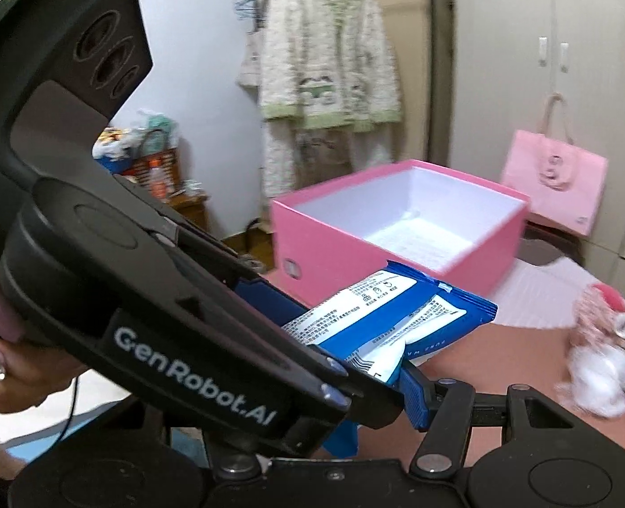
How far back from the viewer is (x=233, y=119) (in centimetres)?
154.3

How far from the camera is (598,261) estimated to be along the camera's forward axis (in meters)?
0.812

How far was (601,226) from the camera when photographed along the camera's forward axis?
2.541 feet

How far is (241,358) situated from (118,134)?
4.530 ft

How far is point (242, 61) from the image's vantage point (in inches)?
56.05

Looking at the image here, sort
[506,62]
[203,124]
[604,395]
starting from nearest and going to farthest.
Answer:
[604,395] < [506,62] < [203,124]

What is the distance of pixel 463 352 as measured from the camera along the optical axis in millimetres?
295

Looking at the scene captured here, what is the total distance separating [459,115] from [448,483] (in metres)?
1.213

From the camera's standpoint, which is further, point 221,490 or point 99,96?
point 99,96

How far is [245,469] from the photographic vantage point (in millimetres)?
51

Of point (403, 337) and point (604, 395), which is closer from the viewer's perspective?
point (403, 337)

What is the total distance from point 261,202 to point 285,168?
0.665 meters

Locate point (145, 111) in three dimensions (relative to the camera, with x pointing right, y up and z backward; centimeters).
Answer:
(-73.7, 64.5, -124.4)

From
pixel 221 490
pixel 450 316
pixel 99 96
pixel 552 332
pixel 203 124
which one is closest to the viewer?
pixel 221 490

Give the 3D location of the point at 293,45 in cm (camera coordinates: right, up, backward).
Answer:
(-7.4, 69.5, -94.9)

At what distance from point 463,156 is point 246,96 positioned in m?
1.072

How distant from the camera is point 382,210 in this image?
50.2cm

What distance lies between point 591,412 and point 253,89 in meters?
1.753

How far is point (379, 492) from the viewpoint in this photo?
44 mm

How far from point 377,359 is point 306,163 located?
5.457 feet

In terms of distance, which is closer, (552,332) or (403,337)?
(403,337)

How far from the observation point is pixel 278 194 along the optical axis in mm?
1217

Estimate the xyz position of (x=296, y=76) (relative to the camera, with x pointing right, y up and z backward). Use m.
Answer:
(-0.061, 0.594, -0.996)
